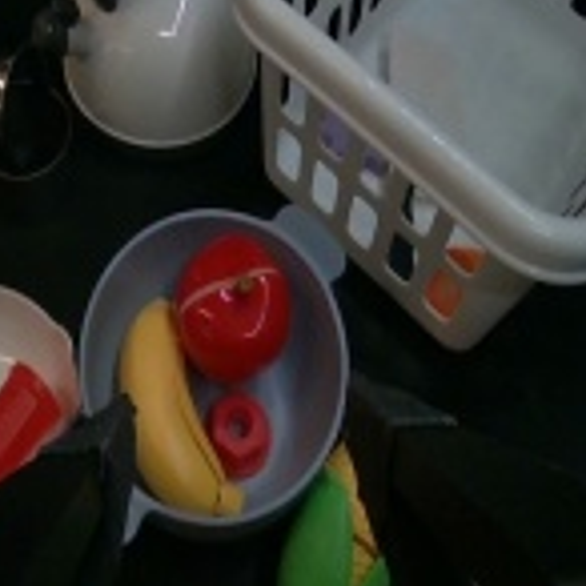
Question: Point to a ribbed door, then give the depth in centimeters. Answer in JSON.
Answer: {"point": null, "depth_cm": null}

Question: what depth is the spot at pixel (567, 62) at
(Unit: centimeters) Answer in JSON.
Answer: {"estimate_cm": 48}

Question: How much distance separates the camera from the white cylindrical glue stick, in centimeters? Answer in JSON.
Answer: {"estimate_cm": null}

